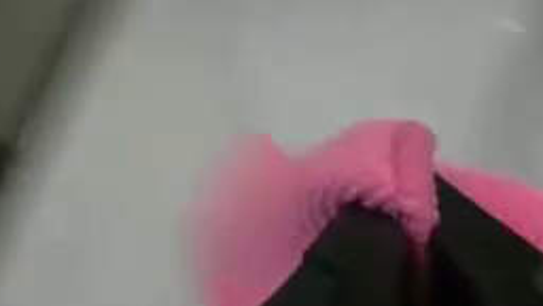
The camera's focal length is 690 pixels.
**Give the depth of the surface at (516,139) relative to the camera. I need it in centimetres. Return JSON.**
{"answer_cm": 41.7}

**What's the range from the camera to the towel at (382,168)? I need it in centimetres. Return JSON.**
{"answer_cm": 9.7}

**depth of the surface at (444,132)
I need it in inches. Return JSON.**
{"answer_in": 16.8}

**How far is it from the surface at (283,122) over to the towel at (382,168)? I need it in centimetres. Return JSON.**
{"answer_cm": 34.9}

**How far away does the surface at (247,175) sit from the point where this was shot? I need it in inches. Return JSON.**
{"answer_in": 17.0}

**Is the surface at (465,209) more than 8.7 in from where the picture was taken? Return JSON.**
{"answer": false}

